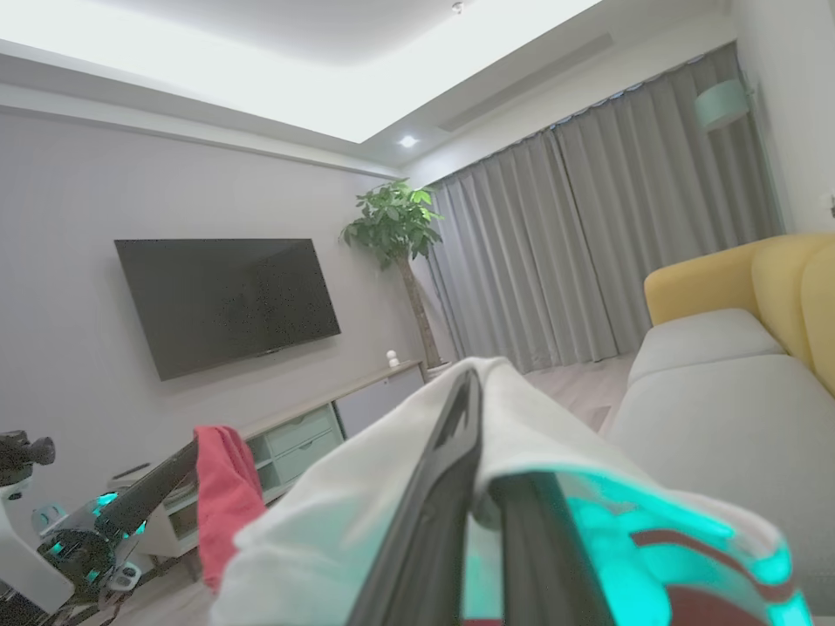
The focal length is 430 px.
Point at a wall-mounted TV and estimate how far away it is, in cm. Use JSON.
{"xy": [226, 299], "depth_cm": 249.4}
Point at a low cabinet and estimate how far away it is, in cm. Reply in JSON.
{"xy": [306, 434], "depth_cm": 242.0}
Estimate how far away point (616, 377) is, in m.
3.058
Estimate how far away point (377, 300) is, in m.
3.661
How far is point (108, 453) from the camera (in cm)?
191.8
